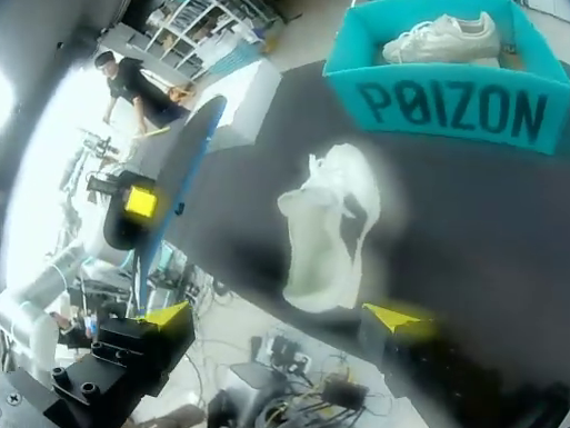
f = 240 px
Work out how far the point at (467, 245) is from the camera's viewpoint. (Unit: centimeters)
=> I'd say 26.3 centimeters.
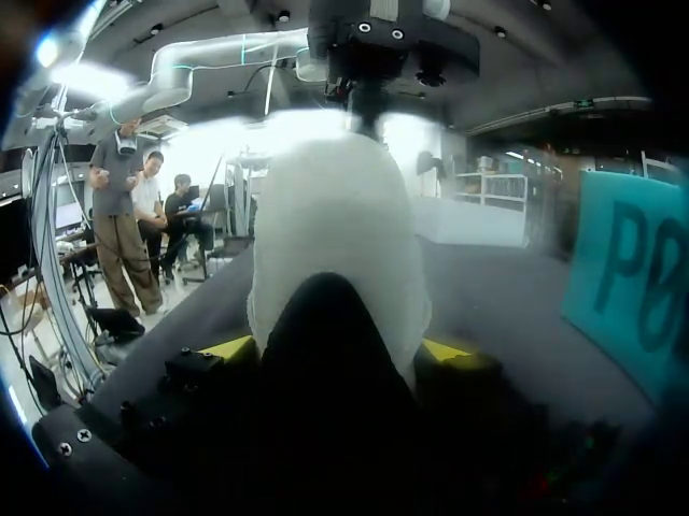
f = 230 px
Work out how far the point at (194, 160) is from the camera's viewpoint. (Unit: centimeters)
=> I'd say 350.2 centimeters.
